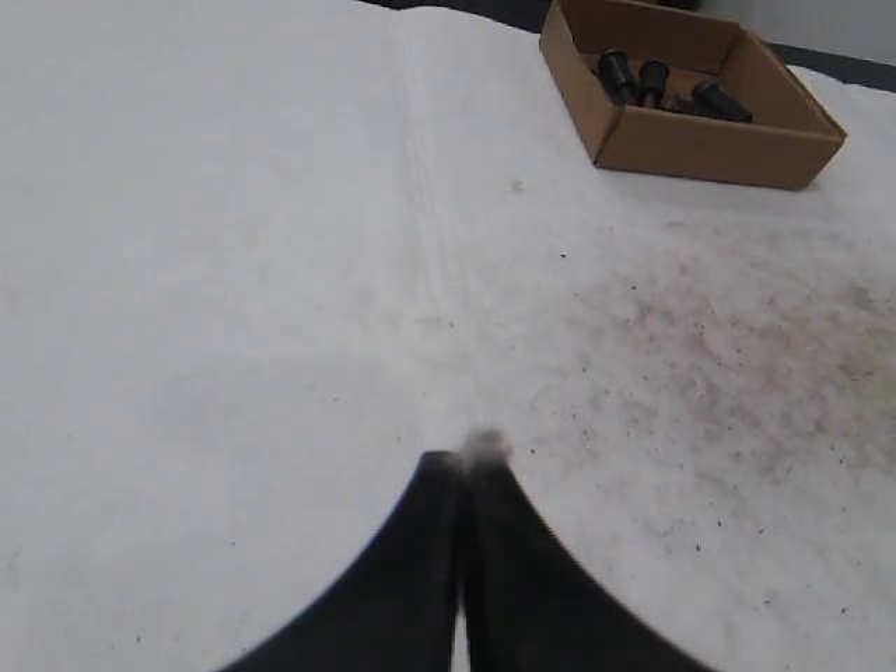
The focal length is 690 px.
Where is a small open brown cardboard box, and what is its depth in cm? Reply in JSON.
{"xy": [699, 147], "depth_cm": 40.7}
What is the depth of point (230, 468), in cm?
22.5
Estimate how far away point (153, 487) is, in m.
0.215
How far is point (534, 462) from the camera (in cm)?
25.5
